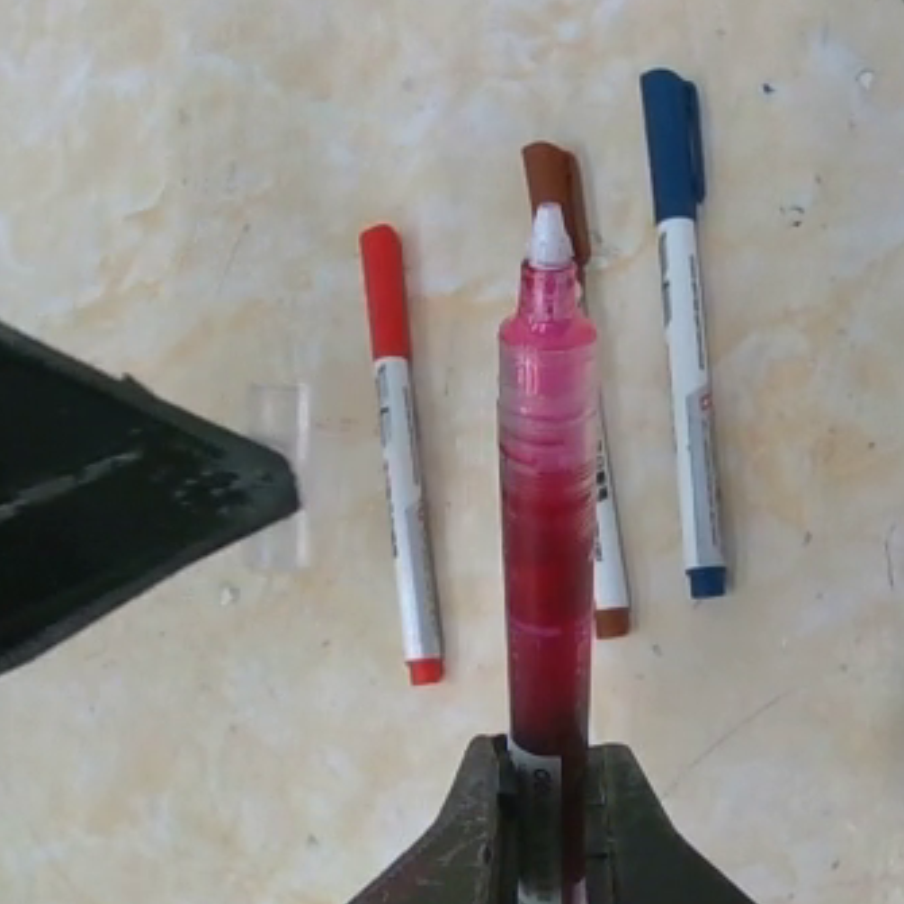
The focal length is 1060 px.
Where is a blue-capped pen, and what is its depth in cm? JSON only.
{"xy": [670, 98], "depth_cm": 27.7}
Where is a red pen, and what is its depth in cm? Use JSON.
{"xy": [546, 341], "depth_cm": 9.5}
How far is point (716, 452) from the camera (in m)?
0.279
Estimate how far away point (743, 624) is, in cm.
27.5
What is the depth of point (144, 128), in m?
0.392
